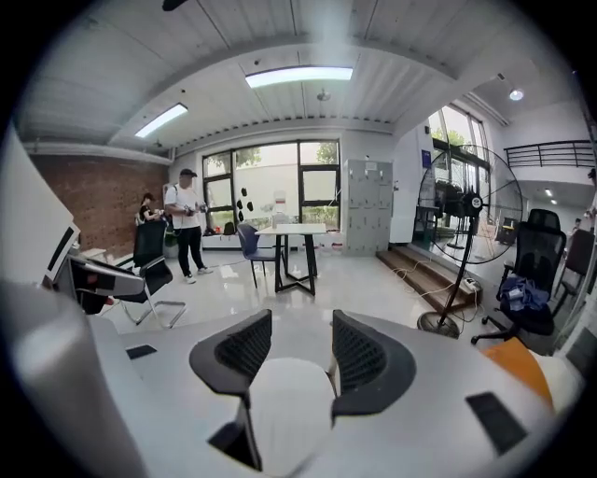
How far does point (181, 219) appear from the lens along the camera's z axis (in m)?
1.794

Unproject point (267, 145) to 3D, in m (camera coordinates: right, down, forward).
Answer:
(-0.995, -2.515, 3.298)

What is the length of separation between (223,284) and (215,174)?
3282mm

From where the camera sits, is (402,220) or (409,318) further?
(402,220)

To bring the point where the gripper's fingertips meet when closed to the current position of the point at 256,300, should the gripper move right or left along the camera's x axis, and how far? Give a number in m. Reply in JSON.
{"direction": "left", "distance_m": 0.595}

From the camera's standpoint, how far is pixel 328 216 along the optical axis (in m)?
3.788

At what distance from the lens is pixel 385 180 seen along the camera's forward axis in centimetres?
271.3

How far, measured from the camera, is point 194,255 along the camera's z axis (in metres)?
2.164

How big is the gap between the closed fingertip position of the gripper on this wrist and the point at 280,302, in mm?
1665

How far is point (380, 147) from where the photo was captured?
117.91 inches

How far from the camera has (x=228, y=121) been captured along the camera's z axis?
244.9 centimetres

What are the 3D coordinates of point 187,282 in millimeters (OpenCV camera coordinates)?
(-1921, 697, 1901)

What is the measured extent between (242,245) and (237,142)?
3025 millimetres

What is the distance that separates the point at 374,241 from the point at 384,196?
102.5 centimetres

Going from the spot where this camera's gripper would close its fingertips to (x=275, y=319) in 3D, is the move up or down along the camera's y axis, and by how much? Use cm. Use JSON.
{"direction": "down", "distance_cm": 76.0}

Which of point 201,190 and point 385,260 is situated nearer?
point 385,260

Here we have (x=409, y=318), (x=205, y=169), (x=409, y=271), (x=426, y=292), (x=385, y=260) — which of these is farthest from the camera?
(x=205, y=169)

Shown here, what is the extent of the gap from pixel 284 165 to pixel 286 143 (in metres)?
0.603

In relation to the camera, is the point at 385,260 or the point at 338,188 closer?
the point at 385,260

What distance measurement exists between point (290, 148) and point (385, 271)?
3613 millimetres

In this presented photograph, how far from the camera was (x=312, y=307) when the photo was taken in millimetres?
1510

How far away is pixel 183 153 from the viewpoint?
9.590 ft

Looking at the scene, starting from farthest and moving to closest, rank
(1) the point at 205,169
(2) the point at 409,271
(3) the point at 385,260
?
(1) the point at 205,169, (3) the point at 385,260, (2) the point at 409,271

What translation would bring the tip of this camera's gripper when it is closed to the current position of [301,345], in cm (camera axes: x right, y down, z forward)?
(-1.8, 82.6, 91.5)

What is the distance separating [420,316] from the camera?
116.5 centimetres

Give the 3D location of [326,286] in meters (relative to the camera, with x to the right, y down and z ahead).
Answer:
(0.303, 0.658, 1.963)

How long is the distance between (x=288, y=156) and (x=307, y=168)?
593 mm
